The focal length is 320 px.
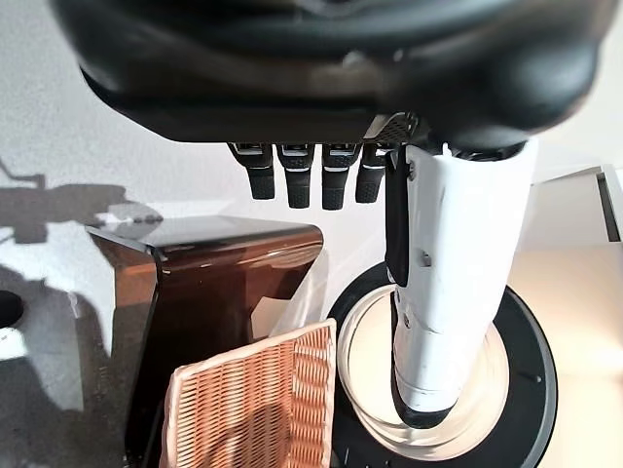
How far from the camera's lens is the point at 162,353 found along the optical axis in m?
0.44

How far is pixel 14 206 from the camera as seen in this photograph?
51.9cm

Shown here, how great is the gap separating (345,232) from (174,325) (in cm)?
78.3

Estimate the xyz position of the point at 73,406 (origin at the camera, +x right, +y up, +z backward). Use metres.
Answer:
(-0.448, -0.310, -0.565)

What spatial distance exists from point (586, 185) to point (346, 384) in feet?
4.47

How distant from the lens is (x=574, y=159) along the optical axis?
1.45 m

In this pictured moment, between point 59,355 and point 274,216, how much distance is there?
54.7cm

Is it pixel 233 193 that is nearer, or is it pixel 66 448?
pixel 66 448

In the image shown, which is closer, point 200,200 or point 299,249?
point 299,249

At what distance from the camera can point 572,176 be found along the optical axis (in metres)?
1.43

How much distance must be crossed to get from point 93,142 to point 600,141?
6.124ft

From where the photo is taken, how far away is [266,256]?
464 mm

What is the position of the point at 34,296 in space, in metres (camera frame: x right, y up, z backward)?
(-0.490, -0.106, -0.531)

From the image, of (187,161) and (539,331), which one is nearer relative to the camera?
(539,331)

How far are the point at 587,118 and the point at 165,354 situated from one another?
1.80m

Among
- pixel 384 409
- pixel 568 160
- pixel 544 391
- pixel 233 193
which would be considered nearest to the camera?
pixel 544 391

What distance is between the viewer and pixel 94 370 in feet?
1.93

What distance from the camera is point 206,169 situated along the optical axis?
0.76 m

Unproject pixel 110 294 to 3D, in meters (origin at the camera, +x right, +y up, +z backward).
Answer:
(-0.411, -0.118, -0.610)

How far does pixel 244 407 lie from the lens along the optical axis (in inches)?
17.13

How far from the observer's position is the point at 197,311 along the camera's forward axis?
0.43 meters

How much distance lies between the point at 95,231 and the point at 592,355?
1.27 metres

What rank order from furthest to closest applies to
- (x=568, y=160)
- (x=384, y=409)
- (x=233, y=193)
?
1. (x=568, y=160)
2. (x=233, y=193)
3. (x=384, y=409)
